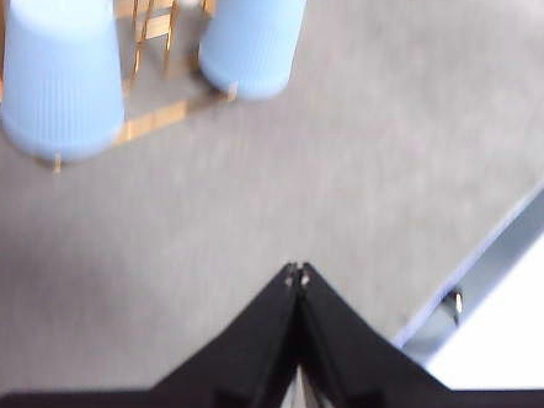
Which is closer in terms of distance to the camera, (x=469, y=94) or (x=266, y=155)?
(x=266, y=155)

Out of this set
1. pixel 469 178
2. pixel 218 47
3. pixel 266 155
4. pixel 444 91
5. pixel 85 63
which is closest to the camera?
pixel 85 63

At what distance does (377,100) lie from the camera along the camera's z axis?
0.579 metres

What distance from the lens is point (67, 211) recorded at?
0.428 metres

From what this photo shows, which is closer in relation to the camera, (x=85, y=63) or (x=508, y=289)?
(x=85, y=63)

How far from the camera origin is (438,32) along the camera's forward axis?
0.664m

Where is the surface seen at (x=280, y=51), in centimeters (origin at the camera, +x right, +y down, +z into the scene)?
(0.7, -12.7, 45.6)

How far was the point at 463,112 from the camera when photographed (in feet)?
1.999

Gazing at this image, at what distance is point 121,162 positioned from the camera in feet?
1.509

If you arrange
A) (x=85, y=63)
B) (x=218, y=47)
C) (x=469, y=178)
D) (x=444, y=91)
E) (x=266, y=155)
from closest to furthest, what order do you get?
(x=85, y=63)
(x=218, y=47)
(x=266, y=155)
(x=469, y=178)
(x=444, y=91)

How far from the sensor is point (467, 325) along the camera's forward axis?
0.500 metres

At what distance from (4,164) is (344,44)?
0.359 m

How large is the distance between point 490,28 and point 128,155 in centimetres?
49.9

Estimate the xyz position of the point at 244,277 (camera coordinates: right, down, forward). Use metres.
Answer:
(-0.022, 0.057, 0.445)

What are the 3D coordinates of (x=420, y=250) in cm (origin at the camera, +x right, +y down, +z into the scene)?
(13.5, 4.2, 50.7)

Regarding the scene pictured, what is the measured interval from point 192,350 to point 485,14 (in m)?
0.575

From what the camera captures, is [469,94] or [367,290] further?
[469,94]

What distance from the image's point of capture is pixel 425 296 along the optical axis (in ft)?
1.592

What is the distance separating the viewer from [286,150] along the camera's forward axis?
0.514 meters

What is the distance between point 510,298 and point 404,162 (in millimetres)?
161

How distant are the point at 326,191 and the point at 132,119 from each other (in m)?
0.182

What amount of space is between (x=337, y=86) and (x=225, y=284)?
25.0 centimetres

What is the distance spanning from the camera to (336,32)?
610mm
